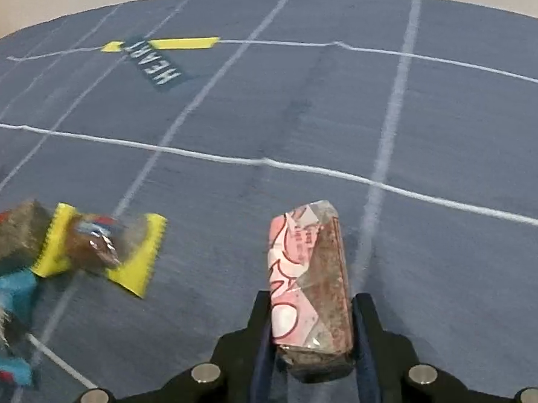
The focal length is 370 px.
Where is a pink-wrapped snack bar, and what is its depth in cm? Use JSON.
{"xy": [311, 276], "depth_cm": 10.6}
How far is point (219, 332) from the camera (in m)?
0.129
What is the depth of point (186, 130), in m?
0.206
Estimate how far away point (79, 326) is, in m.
0.133
